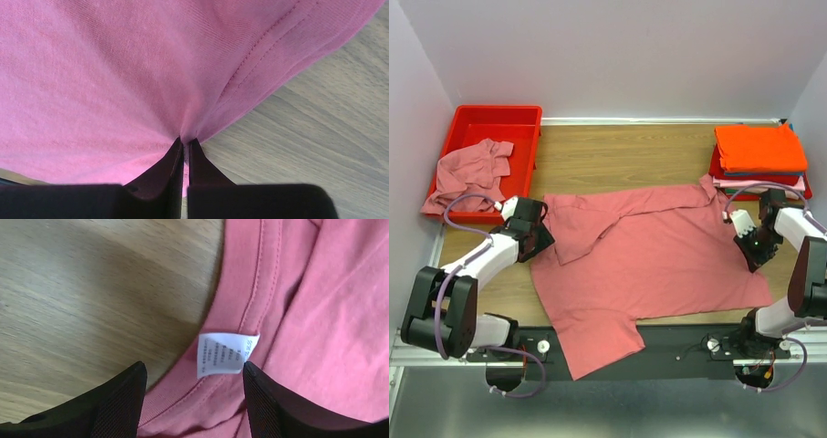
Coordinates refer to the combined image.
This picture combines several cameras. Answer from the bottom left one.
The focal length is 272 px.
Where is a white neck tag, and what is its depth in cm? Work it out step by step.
Pixel: (223, 353)
Opposite edges: (197, 356), (249, 356)
Apparent size = 249 - 197 = 52 px
True size ≈ 3.0 cm
Distance = focal length * true size / apparent size = 272 * 3.0 / 52 = 15.7 cm
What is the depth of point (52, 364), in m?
0.141
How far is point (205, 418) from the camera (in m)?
0.168
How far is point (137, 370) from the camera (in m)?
0.133
